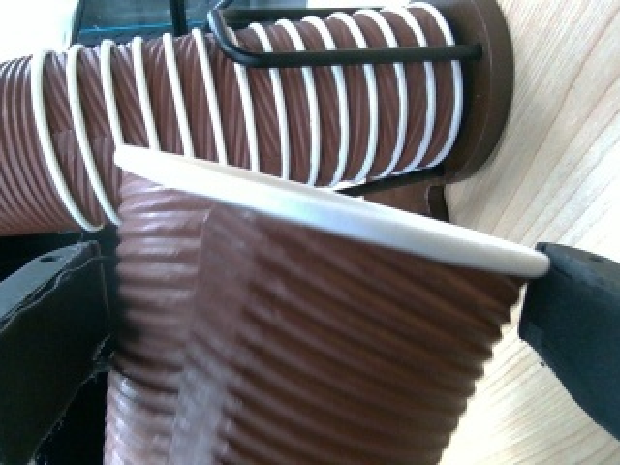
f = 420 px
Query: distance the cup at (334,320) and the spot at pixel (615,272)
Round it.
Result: about 5 centimetres
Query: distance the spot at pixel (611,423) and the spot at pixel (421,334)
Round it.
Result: about 4 centimetres
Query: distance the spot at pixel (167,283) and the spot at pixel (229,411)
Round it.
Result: about 2 centimetres
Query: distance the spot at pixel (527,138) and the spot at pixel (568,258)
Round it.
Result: about 13 centimetres
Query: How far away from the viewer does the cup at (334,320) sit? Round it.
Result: about 6 centimetres
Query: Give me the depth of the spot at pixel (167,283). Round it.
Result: about 6 centimetres
